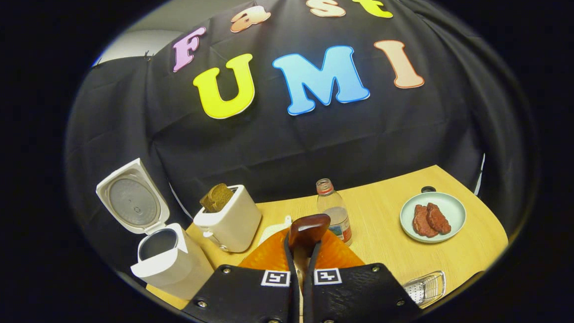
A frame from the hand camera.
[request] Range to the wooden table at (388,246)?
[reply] Approximately 10.9 inches.
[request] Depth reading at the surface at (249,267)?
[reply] Approximately 3.0 inches.
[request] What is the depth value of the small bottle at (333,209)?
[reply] Approximately 11.8 inches.
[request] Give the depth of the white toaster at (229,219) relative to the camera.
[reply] Approximately 15.8 inches.
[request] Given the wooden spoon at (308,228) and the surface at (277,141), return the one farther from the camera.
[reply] The surface at (277,141).
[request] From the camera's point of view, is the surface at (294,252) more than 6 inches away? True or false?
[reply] False.
